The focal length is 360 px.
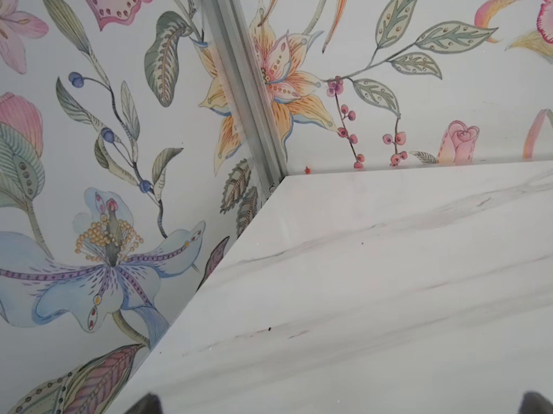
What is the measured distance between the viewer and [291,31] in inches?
18.82

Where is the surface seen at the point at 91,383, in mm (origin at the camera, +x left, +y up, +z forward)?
(155, -144, 345)

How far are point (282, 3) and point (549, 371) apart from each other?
0.46 metres

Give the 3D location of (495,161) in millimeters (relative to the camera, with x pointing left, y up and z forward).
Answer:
(-295, 58, 438)

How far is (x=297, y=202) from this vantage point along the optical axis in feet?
1.50

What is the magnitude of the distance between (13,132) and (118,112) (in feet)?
0.30

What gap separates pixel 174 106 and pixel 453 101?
33.8 centimetres

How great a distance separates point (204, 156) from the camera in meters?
0.48

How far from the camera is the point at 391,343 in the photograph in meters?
0.25

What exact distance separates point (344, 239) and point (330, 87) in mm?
225

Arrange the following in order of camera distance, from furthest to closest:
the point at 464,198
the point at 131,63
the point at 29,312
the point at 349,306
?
the point at 131,63, the point at 464,198, the point at 29,312, the point at 349,306

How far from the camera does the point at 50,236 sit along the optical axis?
1.062ft

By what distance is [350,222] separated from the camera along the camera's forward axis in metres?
0.39

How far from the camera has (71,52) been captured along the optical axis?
33.8cm

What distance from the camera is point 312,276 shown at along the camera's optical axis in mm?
331

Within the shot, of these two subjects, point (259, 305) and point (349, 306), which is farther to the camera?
point (259, 305)

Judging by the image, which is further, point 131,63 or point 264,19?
point 264,19

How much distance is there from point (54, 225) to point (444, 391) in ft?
1.03

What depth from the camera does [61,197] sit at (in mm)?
331

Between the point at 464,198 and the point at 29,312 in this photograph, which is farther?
the point at 464,198

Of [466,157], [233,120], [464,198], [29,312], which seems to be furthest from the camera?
[233,120]

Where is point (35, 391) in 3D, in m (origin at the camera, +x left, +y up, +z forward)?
(0.177, -0.131, 0.310)

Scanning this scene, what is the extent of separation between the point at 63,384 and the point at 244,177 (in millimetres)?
305
